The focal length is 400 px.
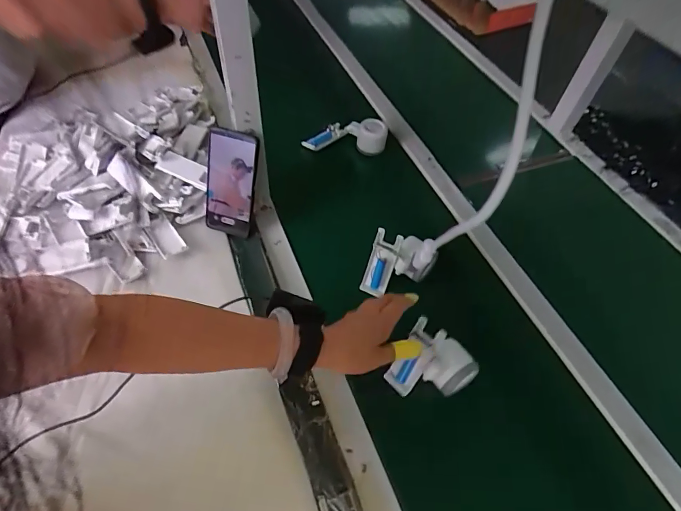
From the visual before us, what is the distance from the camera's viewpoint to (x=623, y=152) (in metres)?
0.887

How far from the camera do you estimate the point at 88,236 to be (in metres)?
0.602

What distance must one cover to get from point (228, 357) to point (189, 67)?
40.7cm

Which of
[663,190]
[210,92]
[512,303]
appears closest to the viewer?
[210,92]

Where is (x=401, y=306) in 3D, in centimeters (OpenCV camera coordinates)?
(7.2, 6.1, 47.7)

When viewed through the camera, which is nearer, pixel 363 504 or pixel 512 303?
pixel 363 504

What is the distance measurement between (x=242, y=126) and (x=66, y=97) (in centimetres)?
31.0

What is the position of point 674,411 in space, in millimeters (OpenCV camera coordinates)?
(544, 254, 657)

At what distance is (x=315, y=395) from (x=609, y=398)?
18.17 inches

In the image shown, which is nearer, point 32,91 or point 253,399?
point 253,399

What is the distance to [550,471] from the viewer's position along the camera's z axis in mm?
689

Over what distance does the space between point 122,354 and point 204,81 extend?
0.386 m

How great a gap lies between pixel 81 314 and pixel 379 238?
380 millimetres

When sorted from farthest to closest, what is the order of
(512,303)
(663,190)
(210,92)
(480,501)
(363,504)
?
(663,190), (480,501), (512,303), (210,92), (363,504)

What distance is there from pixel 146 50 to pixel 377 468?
643 millimetres

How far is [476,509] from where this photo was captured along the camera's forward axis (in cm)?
71.3

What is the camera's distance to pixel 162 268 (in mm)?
689

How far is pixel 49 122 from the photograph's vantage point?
0.673 m

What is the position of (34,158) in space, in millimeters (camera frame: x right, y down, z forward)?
(-521, -164, 680)

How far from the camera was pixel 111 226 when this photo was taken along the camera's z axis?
614 millimetres

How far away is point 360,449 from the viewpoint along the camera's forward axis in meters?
0.490

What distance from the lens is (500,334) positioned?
67.9cm

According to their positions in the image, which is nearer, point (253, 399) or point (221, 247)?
point (253, 399)
